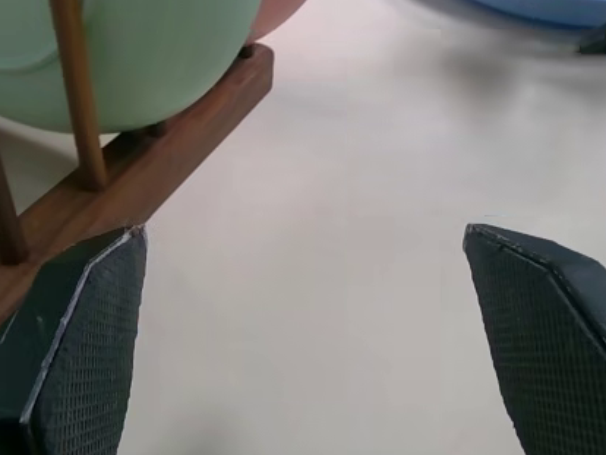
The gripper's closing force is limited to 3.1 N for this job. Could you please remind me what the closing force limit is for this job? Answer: The closing force limit is 3.1 N.
Point 362,84 is further than point 319,438 by how much? Answer: Around 13.8 cm.
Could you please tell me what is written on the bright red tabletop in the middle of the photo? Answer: The surface is actually whitish, not red.
I'm wondering how far the rack located at 123,186 is from point 319,438. Answer: Around 10.1 cm.
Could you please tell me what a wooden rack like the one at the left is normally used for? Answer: It is normally used for holding dishes such as plates upright.
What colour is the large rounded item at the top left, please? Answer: It is pale green.
